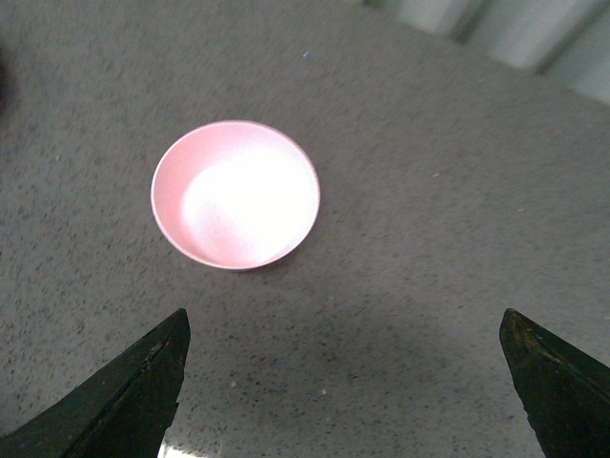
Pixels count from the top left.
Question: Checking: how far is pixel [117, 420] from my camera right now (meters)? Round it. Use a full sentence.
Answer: From where the picture was taken, pixel [117, 420] is about 0.07 m away.

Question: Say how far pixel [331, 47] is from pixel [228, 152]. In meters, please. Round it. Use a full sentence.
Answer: In the real scene, pixel [331, 47] and pixel [228, 152] are separated by 0.19 m, point to point.

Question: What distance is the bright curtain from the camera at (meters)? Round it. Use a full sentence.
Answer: There isn't a bright curtain in this view.

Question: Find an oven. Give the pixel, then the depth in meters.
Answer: There isn't an oven in this view.

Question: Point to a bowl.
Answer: [236, 194]

